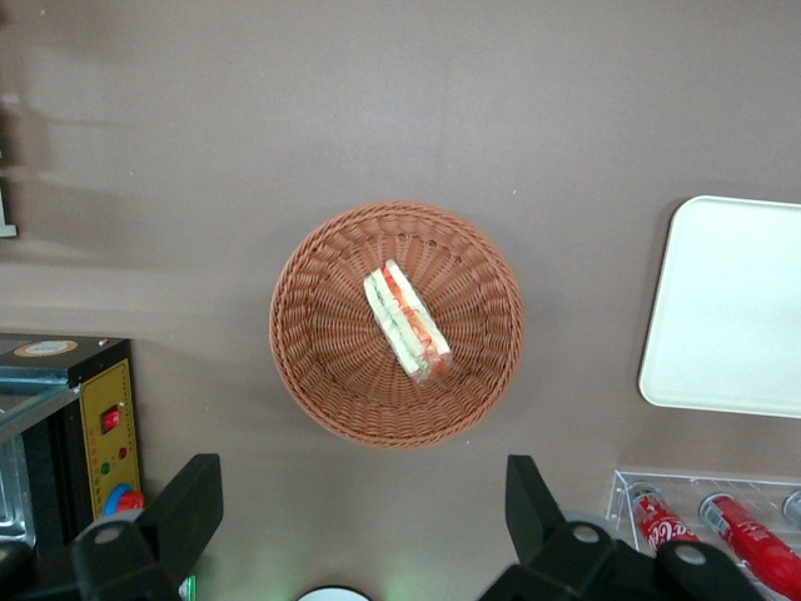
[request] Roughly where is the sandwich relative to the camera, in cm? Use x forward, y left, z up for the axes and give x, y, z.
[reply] (50.4, -0.2, -1.7)
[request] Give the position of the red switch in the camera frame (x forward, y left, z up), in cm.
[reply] (58.7, 35.5, -13.8)
